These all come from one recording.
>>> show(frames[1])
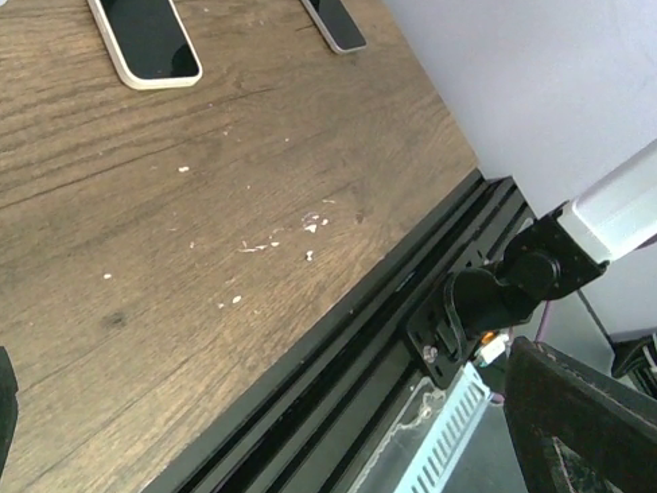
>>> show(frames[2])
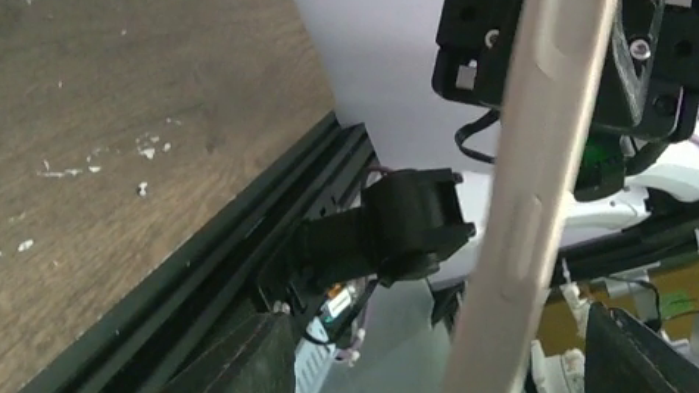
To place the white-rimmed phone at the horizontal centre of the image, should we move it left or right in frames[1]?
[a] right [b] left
a
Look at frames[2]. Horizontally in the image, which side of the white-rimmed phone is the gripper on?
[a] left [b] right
a
